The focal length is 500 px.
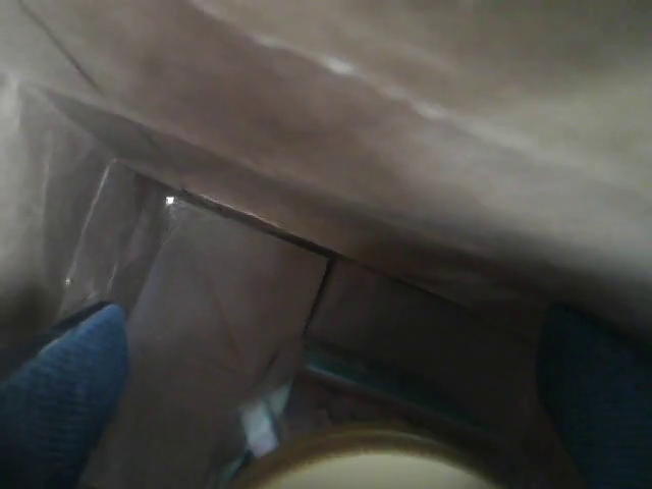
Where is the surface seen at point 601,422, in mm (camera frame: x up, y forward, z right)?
(-29, 75, 41)

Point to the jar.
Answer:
(357, 464)

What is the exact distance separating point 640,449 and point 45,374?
0.280 ft

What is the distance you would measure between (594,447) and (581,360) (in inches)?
0.63

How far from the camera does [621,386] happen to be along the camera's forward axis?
7.9 cm

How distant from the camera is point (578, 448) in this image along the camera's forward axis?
0.270ft

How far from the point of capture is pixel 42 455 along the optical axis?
6.7 cm

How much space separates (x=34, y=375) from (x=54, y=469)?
0.046ft

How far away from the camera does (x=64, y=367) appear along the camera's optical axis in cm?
8.2

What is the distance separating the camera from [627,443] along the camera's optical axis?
6.9cm

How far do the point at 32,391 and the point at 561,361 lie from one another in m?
0.087

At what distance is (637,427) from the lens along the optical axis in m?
0.068

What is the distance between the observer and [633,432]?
68 millimetres

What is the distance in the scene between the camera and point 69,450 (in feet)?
0.245

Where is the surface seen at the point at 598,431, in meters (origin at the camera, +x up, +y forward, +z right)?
(-0.031, 0.076, 0.041)
